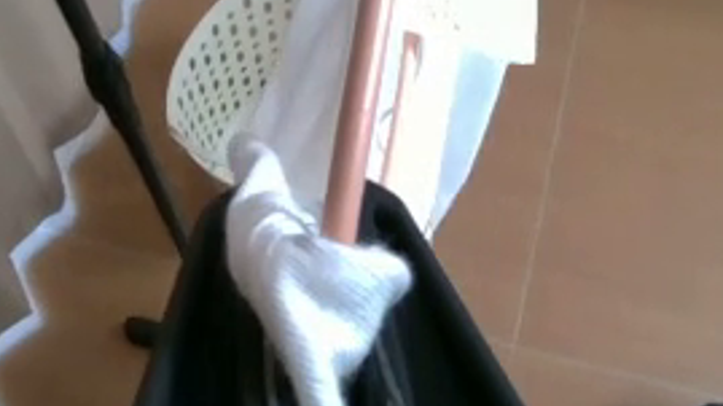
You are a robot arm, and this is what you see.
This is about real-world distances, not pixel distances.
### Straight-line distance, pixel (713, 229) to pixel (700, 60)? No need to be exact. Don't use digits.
thirty centimetres

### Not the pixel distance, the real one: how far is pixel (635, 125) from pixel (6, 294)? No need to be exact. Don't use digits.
one hundred three centimetres

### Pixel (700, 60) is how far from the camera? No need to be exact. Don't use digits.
one hundred forty-nine centimetres

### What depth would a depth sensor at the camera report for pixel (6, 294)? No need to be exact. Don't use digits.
one hundred thirty-one centimetres

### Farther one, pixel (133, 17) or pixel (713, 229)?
pixel (133, 17)

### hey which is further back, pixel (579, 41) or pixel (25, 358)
pixel (579, 41)

